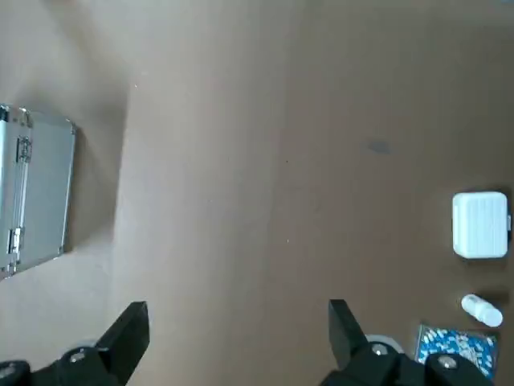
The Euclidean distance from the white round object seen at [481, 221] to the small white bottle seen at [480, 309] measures one hundred forty-five millimetres.
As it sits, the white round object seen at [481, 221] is thirty-seven millimetres tall.
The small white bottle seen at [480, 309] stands fifty-six millimetres high.
